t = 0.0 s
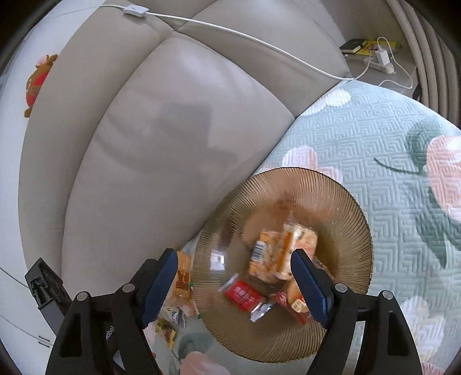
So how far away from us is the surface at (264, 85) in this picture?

~30.3 centimeters.

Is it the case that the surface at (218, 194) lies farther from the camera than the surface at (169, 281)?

Yep.

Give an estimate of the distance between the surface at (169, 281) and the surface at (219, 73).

~34.6 centimeters.

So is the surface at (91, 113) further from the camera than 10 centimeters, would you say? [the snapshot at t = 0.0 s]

Yep.

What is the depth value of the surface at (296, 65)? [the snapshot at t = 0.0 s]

~27.2 centimeters.

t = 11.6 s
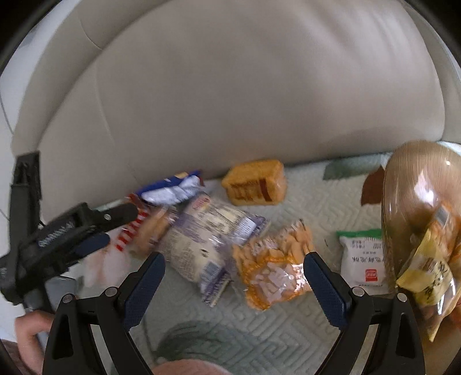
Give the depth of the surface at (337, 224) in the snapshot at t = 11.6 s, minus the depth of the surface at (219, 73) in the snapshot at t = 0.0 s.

-8.7 centimeters.

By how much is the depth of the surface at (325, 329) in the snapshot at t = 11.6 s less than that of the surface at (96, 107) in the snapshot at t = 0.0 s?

13.0 centimeters.

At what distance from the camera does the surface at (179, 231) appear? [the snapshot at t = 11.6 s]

~23.6 centimeters.

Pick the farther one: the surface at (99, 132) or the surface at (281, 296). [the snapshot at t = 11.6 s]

The surface at (99, 132).

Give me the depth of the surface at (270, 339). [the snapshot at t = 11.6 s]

~12.8 centimeters.

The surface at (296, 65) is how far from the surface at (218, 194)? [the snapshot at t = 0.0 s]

~33.8 centimeters.

